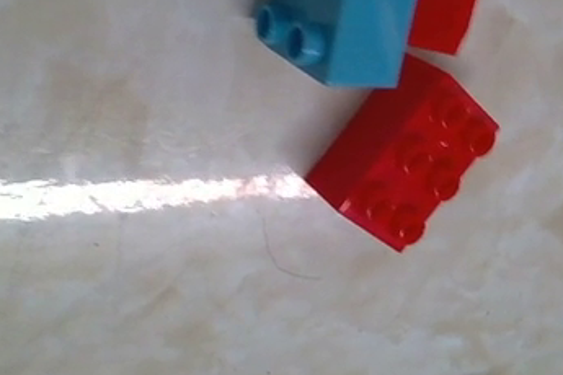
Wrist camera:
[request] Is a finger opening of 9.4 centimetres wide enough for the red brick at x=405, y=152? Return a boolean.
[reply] true
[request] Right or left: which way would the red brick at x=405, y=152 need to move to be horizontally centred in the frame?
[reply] left
